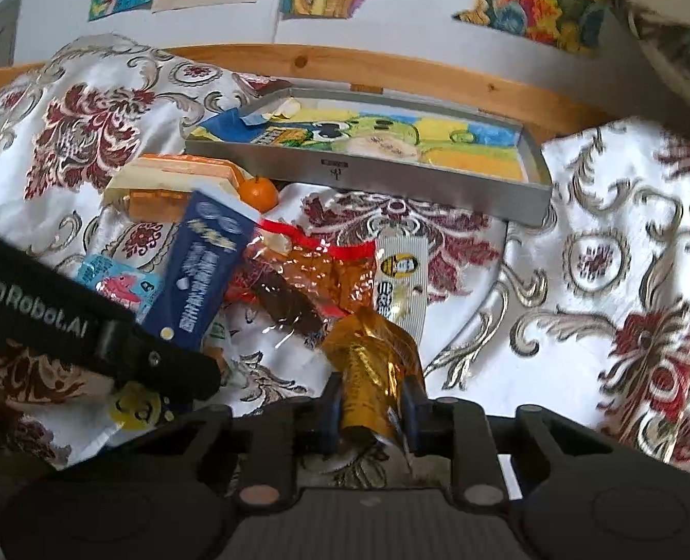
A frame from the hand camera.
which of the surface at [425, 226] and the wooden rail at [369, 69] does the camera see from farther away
wooden rail at [369, 69]
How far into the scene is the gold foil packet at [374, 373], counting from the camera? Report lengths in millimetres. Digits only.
122
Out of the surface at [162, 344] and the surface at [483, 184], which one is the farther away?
surface at [483, 184]
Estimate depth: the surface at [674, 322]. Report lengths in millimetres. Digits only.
140
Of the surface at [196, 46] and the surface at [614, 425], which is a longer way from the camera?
surface at [196, 46]
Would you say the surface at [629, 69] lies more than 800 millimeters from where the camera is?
no
